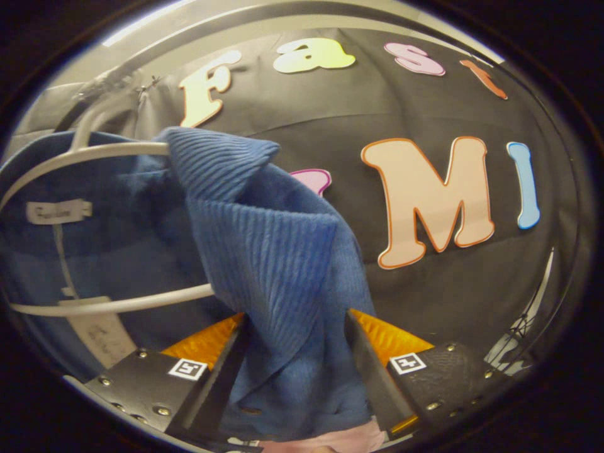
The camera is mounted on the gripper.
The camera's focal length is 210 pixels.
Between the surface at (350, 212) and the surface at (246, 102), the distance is 409 mm.
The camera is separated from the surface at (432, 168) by 346 mm.
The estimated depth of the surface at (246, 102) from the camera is 411 mm.
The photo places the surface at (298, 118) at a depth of 393 mm.
